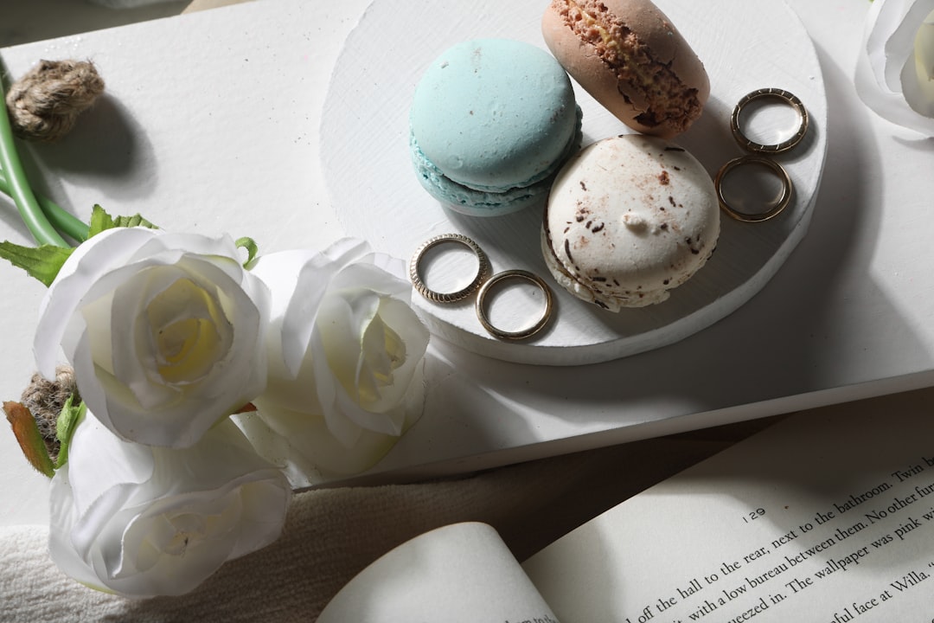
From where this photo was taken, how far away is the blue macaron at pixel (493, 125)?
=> 32.6 centimetres
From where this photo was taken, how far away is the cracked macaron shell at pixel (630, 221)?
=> 31.6 centimetres
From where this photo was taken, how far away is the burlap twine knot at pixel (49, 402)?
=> 33.4 centimetres
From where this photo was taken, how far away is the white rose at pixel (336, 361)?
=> 30.9 centimetres
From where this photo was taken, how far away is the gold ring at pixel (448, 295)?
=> 34.7 centimetres
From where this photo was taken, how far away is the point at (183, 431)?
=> 28.8 centimetres
